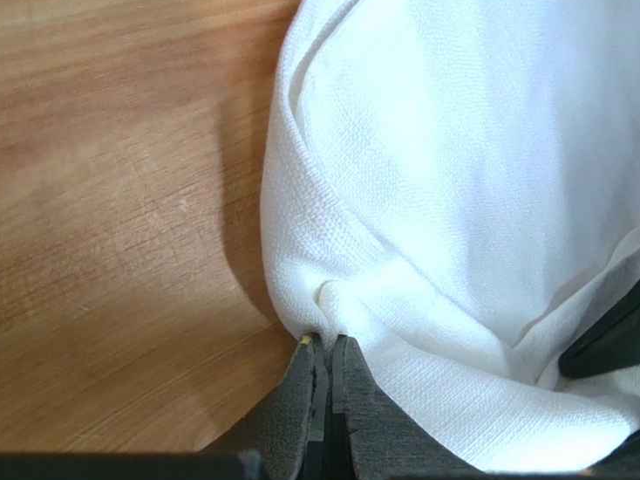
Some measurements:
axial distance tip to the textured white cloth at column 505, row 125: 7.6cm.
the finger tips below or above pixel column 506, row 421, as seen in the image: Above.
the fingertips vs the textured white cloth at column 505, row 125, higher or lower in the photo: Lower.
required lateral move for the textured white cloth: Right.
